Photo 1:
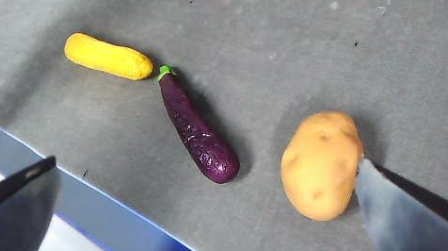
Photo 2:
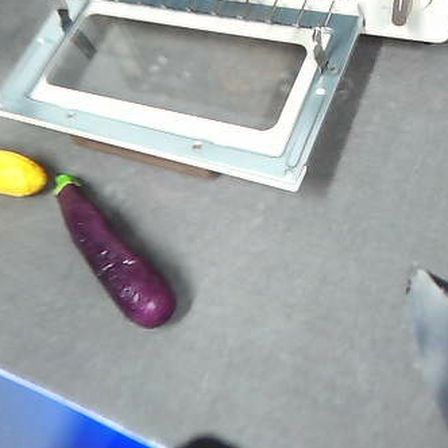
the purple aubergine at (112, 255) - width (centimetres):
3.3
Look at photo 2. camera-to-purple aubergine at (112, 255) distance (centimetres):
44.0
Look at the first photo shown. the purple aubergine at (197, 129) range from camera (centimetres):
42.2
